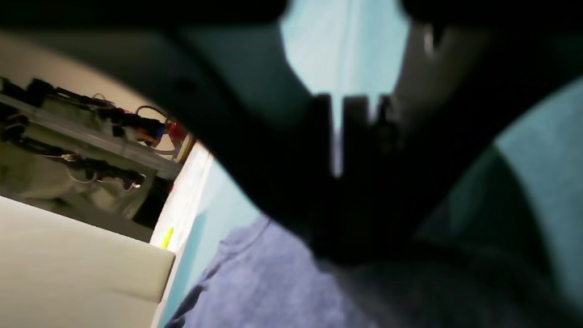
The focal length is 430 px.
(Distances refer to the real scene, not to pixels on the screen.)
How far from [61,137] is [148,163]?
1.022 ft

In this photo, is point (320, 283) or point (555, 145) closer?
point (555, 145)

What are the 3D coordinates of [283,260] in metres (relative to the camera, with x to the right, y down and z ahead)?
(-0.005, 0.061, 0.267)

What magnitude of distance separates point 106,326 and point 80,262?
0.376 ft

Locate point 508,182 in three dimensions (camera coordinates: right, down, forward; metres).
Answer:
(0.068, 0.006, 0.129)

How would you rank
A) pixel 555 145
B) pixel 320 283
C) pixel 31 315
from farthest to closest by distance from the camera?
pixel 31 315 > pixel 320 283 > pixel 555 145

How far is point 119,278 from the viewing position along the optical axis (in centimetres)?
75.8

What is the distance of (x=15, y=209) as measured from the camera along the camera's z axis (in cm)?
74.5

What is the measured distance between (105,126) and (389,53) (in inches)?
71.50

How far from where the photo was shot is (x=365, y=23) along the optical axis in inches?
12.68

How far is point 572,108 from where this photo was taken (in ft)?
0.40

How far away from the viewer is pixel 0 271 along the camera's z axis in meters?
0.69

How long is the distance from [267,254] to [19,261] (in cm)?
57.2

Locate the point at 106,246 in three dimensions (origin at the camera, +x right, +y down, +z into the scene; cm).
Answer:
(-31.7, 14.4, 77.9)

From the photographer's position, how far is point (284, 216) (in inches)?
3.71

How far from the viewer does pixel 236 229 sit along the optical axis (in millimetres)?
425

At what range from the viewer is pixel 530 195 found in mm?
119

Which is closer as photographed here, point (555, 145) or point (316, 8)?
point (555, 145)

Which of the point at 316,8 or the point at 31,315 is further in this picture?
the point at 31,315

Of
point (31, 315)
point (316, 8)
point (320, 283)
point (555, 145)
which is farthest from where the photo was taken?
point (31, 315)

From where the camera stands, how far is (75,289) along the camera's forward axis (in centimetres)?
71.8

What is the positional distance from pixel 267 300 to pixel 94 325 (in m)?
0.55

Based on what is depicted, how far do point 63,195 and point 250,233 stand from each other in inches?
64.73
